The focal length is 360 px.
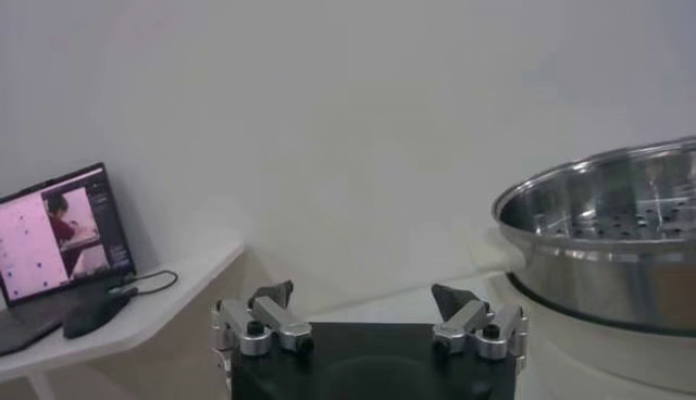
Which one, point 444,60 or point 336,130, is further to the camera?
point 336,130

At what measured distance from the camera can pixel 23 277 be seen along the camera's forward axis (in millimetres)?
845

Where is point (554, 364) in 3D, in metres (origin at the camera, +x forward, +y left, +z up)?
(0.339, -0.196, -0.151)

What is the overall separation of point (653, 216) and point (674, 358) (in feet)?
0.746

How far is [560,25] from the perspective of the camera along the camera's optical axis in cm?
61.0

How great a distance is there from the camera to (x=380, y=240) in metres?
0.740

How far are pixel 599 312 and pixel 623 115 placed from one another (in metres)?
0.513

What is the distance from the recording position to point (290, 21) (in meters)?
0.687

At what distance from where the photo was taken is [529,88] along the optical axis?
0.640 m

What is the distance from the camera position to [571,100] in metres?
0.633

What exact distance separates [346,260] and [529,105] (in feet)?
1.502

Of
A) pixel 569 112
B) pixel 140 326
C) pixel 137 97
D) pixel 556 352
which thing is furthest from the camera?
pixel 137 97

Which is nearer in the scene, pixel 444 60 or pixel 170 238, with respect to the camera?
pixel 444 60

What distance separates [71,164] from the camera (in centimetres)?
82.8

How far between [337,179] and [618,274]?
1.744 feet

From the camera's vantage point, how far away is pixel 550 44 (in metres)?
0.619

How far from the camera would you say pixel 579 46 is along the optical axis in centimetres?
61.2

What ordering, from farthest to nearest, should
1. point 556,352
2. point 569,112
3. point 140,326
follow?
1. point 569,112
2. point 140,326
3. point 556,352

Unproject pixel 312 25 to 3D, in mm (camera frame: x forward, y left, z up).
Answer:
(682, 68, 344)

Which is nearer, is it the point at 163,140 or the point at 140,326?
the point at 140,326

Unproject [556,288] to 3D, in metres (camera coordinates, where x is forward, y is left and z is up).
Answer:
(0.305, -0.178, -0.071)

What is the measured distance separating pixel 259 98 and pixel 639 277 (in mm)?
669

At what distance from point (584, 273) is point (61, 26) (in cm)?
104.2
